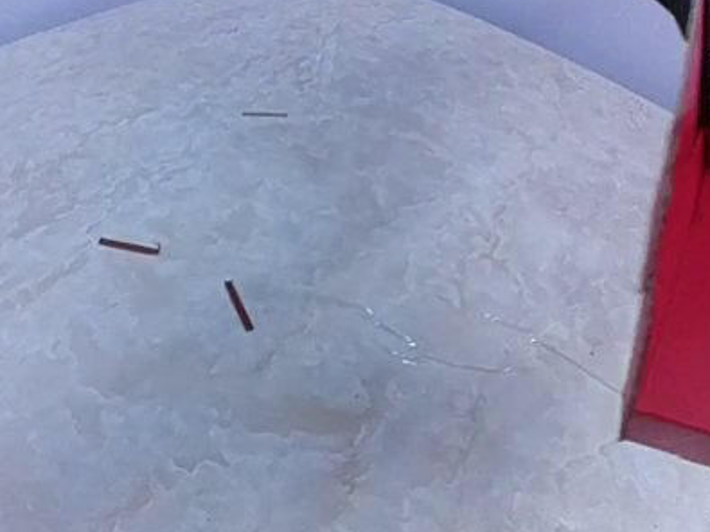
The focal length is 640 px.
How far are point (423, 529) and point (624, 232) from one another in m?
0.289

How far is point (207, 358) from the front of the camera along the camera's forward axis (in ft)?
1.021

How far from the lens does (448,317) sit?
14.05 inches

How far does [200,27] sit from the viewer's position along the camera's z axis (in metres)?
0.599

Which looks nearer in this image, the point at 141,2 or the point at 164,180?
the point at 164,180

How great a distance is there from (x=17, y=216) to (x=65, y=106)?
139mm

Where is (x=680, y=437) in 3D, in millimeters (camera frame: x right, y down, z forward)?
(94, 49, 162)

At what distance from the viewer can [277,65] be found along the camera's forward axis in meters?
0.556

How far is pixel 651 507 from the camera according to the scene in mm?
281

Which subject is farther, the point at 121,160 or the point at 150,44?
the point at 150,44

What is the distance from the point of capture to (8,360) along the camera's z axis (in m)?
0.288

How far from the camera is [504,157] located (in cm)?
49.4

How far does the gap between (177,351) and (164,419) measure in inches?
1.61

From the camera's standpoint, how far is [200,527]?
0.808ft

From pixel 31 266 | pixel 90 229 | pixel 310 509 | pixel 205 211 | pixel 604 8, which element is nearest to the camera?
pixel 310 509

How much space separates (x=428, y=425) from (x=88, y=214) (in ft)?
0.796

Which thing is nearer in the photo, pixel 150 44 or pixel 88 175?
pixel 88 175

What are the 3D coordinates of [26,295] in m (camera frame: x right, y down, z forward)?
(-0.182, 0.016, 0.320)

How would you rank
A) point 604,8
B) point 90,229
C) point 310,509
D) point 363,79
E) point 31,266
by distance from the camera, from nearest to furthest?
point 310,509
point 31,266
point 90,229
point 363,79
point 604,8

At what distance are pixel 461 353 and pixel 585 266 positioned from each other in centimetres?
12.8

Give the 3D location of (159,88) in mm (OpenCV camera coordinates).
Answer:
(-162, -148, 499)

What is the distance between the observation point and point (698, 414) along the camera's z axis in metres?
0.162

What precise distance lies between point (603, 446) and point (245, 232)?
0.788 feet
